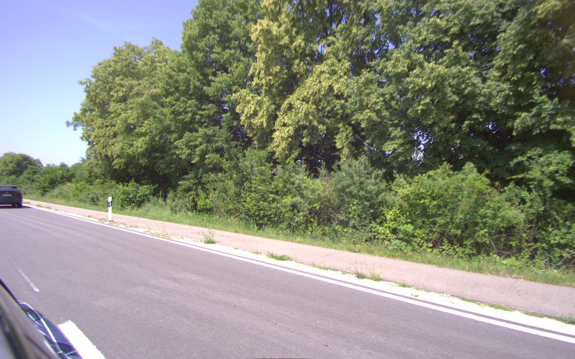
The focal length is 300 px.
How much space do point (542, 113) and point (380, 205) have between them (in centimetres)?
466

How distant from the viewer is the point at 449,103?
8265 millimetres

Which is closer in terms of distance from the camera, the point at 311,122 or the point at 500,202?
the point at 500,202

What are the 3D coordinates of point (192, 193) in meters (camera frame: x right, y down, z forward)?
(-5.48, 0.89, 17.99)

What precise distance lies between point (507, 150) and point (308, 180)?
21.6 feet

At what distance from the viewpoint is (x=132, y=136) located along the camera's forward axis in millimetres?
25511

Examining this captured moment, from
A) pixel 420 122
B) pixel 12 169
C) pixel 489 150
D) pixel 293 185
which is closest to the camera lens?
pixel 489 150

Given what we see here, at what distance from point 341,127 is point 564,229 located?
7755 millimetres

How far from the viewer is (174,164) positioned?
23.0 metres

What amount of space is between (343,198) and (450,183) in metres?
3.36

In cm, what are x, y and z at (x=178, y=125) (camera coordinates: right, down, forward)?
(-698, -342, 1998)

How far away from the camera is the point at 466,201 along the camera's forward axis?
289 inches

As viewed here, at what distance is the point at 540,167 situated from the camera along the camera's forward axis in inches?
263

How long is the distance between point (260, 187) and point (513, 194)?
820 centimetres

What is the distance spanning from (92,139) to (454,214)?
27.9m

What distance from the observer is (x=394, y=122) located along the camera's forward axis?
32.8 ft

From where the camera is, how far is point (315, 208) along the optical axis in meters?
11.1

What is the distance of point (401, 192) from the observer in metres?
9.62

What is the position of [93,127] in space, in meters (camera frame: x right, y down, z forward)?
(-17.02, -4.49, 26.84)

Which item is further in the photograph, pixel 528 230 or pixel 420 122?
pixel 420 122

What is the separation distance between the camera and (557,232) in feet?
23.0

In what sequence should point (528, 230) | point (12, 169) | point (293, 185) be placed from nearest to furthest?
point (528, 230)
point (293, 185)
point (12, 169)
